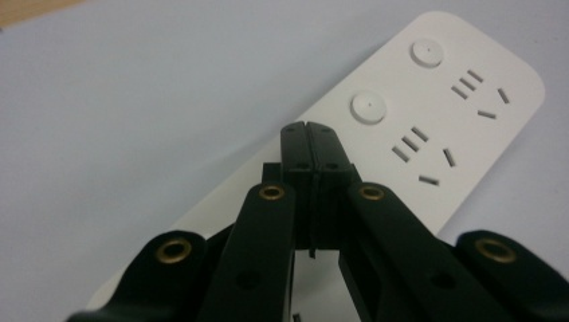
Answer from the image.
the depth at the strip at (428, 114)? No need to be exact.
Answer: around 12 centimetres
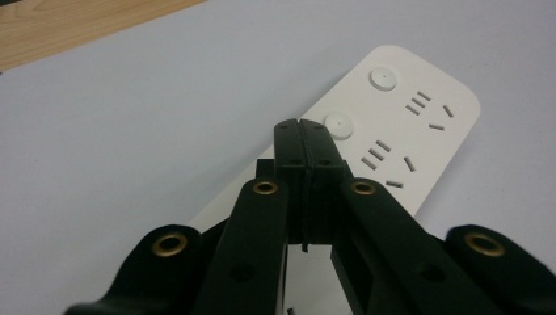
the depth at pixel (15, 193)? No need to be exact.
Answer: around 15 centimetres
